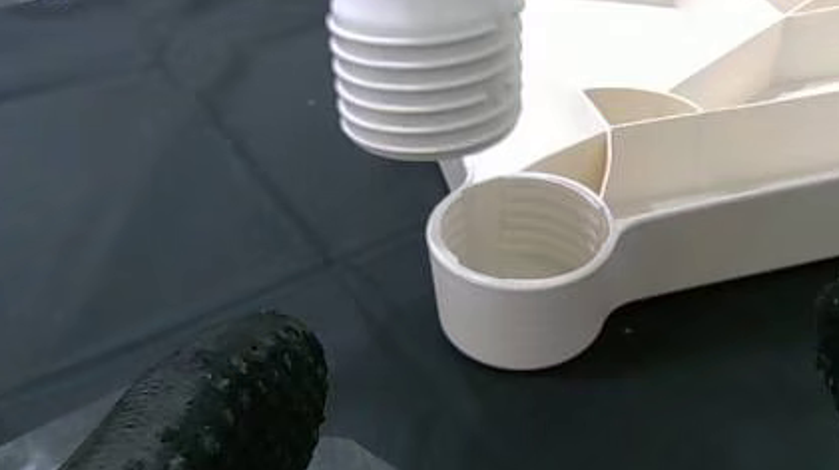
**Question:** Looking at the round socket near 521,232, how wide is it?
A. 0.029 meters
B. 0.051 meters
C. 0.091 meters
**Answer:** B. 0.051 meters

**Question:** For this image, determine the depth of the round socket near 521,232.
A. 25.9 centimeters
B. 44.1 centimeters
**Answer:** A. 25.9 centimeters

